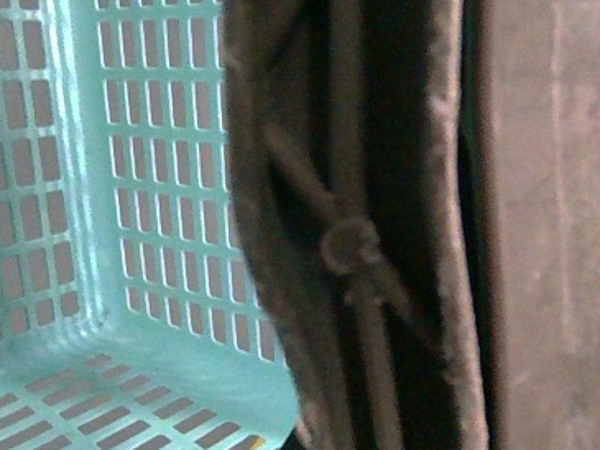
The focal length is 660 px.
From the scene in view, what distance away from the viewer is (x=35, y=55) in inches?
12.64

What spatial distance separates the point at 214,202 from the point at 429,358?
0.793 feet

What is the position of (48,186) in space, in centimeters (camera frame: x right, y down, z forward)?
(-12.4, -1.9, 33.8)

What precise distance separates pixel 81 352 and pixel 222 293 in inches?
3.54

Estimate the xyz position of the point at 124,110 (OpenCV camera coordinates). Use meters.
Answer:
(-0.085, -0.056, 0.330)

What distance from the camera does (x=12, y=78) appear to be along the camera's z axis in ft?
1.039

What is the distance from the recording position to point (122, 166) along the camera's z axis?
1.118 ft

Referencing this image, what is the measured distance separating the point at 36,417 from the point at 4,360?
0.045 m

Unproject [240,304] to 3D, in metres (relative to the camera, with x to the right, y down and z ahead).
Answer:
(-0.028, 0.038, 0.319)

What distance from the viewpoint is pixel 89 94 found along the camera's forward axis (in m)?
0.334

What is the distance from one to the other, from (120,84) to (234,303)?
0.119m

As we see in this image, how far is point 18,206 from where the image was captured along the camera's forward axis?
32.9 cm

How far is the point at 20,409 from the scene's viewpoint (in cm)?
31.3

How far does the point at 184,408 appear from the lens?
1.012 ft

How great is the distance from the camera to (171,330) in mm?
350

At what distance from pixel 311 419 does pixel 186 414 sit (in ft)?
0.798

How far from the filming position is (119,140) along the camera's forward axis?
337 millimetres

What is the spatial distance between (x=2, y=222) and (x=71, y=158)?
45 millimetres
